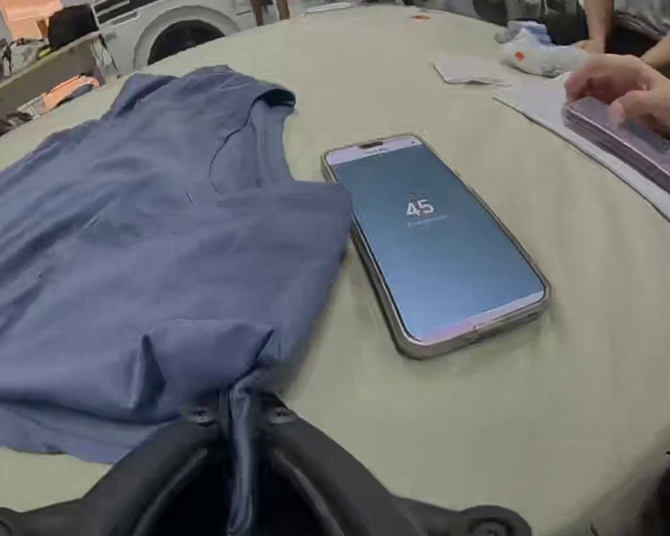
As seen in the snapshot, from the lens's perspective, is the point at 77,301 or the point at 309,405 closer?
the point at 309,405

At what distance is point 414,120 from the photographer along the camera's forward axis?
263 mm

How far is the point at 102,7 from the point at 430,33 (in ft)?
3.87

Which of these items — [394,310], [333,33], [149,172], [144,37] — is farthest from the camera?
[144,37]

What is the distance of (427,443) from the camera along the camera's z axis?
113 millimetres

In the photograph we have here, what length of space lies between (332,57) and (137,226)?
38.3 cm

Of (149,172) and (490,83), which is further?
(490,83)

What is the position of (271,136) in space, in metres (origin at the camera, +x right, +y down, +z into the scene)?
(-0.046, -0.101, 0.251)

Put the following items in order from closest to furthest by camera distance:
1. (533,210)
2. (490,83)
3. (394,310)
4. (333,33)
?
(394,310) < (533,210) < (490,83) < (333,33)

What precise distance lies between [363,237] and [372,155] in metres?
0.08

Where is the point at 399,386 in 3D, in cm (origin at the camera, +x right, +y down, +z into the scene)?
(2.6, 4.4, 12.8)

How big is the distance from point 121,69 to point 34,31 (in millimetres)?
5572

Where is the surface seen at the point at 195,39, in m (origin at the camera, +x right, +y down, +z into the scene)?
(-0.491, -0.897, 1.075)

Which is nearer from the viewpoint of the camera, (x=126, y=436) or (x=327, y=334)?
(x=126, y=436)

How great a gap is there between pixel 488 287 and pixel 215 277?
121 mm

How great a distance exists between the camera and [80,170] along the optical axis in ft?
0.88

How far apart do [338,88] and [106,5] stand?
1214 mm

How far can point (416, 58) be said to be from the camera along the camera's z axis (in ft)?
1.28

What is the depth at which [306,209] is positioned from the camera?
0.561 ft

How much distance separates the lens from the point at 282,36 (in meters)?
0.65

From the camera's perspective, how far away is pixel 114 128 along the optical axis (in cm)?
33.0

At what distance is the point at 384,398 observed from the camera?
125 millimetres

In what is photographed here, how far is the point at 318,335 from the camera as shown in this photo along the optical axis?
5.74 inches
